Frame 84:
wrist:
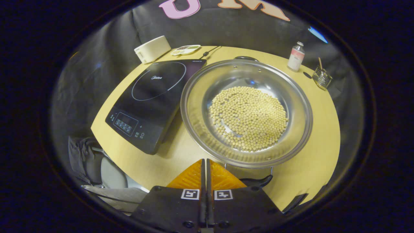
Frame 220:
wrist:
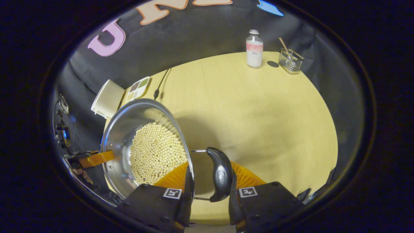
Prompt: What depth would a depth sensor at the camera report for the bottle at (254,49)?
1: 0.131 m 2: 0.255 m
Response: 2

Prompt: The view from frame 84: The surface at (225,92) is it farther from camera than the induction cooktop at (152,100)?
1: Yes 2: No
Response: 1

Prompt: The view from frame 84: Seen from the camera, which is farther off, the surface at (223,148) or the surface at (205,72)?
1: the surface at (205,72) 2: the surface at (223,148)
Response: 1

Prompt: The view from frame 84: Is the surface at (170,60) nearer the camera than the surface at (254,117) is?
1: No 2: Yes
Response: 1

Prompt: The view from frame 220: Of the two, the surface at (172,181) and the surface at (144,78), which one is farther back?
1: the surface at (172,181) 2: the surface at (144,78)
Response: 2

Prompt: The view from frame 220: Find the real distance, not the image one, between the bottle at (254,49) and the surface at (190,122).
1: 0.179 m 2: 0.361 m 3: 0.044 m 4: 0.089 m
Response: 2

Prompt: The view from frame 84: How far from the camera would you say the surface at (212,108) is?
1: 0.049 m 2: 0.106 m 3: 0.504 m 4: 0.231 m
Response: 4

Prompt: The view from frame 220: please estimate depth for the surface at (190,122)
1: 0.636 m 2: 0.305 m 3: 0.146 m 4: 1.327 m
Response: 2

